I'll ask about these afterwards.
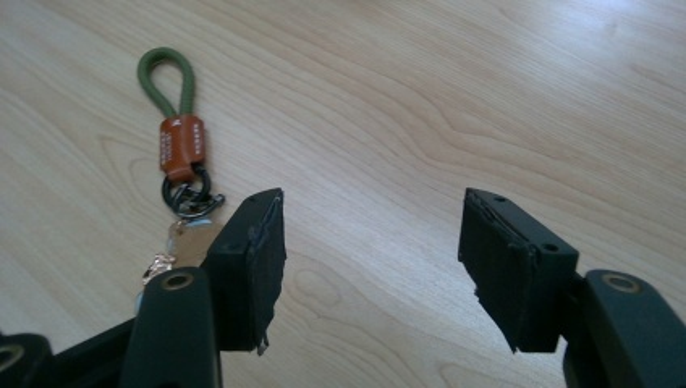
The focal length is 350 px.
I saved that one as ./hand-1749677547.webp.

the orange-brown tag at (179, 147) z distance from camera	19.4 cm
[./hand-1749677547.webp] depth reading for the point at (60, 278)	18.0 cm
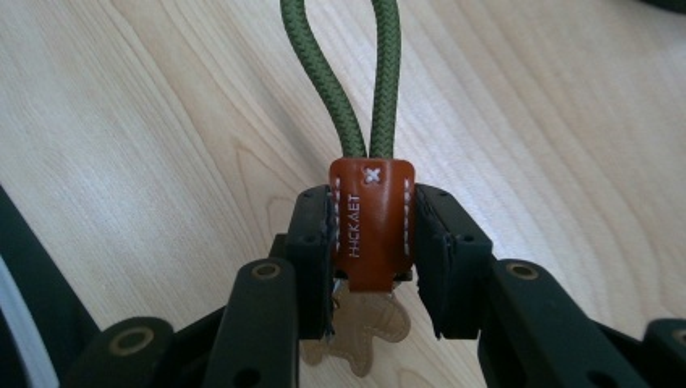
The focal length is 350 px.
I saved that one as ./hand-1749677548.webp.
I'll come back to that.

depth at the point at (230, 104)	16.2 cm
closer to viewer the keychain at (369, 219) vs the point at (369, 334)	the keychain at (369, 219)
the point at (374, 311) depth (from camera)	16.1 cm
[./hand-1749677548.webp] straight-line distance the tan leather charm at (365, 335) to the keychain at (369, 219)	8.9 cm
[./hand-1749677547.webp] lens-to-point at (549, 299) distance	6.8 cm
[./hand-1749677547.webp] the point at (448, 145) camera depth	20.5 cm
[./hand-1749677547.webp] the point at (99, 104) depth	22.4 cm
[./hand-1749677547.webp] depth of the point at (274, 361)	16.2 cm
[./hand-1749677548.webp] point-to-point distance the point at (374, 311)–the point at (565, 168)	11.1 cm
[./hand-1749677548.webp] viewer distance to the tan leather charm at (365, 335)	16.1 cm
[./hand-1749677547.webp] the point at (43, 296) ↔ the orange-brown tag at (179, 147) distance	10.1 cm
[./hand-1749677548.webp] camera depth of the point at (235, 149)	16.2 cm
